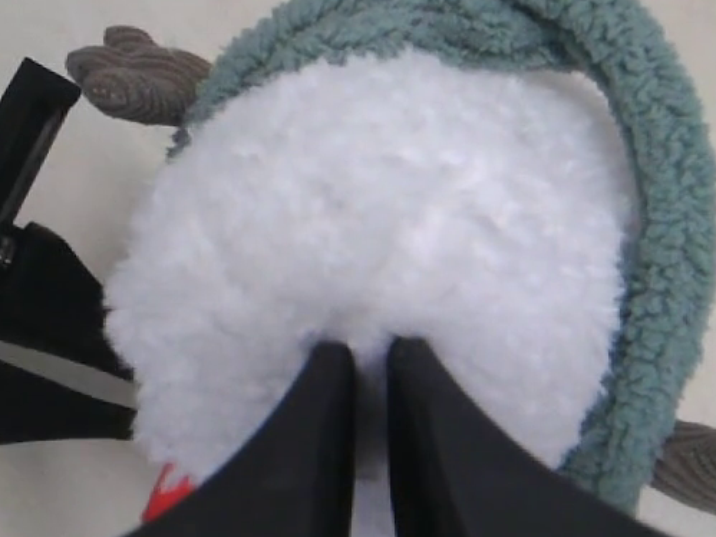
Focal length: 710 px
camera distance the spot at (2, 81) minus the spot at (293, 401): 24.3 centimeters.
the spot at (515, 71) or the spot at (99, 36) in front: The spot at (515, 71).
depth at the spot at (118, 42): 17.2 centimeters.
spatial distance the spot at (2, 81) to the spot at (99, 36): 5.2 centimeters.
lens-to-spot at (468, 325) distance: 13.0 centimeters.
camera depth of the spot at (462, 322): 13.0 centimeters.
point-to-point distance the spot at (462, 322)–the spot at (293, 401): 4.5 centimeters.
